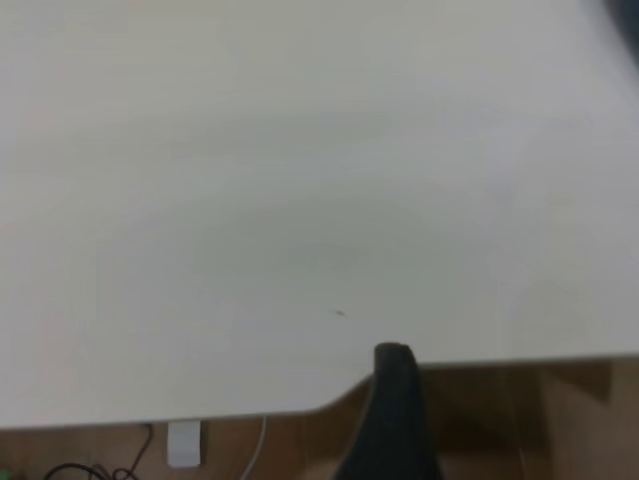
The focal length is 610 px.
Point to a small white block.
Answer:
(185, 442)

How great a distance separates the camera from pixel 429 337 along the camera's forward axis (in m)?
0.376

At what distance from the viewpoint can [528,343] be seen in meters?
0.374

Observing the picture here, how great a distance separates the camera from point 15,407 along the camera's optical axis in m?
0.357

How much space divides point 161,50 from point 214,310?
221 millimetres

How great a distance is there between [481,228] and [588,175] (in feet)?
0.288

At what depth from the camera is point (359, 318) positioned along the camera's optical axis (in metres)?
0.382

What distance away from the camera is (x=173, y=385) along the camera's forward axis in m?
0.363

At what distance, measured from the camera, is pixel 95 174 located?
42.9 centimetres

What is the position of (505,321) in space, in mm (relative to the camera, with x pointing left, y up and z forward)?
(-111, -46, 380)

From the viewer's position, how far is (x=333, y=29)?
485 millimetres

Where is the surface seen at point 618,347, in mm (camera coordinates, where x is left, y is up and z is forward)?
(-176, -61, 373)

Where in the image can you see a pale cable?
(258, 447)

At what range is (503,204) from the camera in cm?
41.7

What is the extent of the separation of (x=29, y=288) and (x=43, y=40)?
210 mm

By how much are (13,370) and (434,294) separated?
25.9 cm
